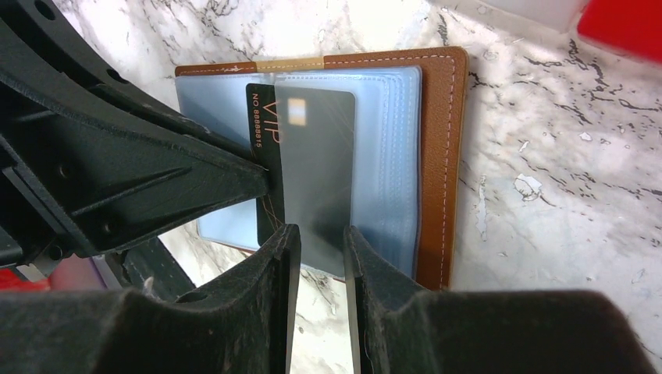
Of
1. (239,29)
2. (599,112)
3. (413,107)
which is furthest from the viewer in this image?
(239,29)

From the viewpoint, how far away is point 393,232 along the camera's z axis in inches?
5.29

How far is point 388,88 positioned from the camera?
119 millimetres

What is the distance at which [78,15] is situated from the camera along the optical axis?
0.288 meters

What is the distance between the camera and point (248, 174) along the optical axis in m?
0.153

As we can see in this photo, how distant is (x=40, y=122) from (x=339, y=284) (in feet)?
0.464

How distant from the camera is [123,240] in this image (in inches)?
5.88

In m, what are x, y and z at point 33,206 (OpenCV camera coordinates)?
(-0.121, 0.007, 0.135)

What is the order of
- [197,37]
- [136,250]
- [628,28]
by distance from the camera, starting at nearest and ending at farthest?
[628,28], [197,37], [136,250]

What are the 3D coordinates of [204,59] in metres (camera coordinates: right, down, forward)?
(-0.074, -0.075, 0.195)

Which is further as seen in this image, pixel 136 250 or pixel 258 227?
pixel 136 250

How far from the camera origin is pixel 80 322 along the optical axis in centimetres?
3.2

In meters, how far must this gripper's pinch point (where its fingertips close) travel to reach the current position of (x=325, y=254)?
0.016

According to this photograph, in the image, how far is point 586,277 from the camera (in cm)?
10.4

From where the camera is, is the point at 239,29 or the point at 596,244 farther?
the point at 239,29

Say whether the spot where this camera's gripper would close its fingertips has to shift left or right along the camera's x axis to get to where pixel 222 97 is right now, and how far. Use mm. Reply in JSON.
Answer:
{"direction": "left", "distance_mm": 49}

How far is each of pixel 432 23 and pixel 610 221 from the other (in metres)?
0.083

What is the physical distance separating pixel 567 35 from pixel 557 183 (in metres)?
0.043

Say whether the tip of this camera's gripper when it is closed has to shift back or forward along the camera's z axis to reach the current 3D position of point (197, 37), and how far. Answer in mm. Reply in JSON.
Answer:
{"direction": "forward", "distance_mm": 45}

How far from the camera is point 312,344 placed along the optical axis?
0.197 metres

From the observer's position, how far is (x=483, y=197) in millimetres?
118

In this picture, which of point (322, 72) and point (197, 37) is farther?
point (197, 37)

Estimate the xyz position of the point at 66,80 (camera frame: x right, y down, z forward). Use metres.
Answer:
(-0.098, -0.040, 0.124)

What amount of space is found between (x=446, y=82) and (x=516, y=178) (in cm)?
3.9

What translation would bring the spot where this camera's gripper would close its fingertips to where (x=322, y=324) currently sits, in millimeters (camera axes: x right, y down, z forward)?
(0, 56, 38)

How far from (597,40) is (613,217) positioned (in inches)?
2.22
